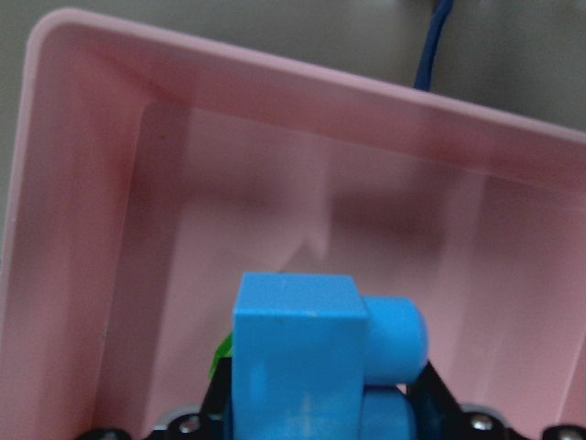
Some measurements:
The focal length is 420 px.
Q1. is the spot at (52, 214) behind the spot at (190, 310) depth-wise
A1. No

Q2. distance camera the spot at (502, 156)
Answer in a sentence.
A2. The camera is 21.0 cm from the spot at (502, 156).

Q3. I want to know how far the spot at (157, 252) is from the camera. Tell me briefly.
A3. About 24.9 cm from the camera.

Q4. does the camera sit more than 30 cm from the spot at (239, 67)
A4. No

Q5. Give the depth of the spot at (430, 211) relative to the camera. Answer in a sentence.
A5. Its depth is about 25.7 cm.

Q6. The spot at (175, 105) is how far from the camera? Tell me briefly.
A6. Around 23.8 cm.

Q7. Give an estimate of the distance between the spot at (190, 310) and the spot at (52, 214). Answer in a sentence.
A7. My estimate is 10.9 cm.

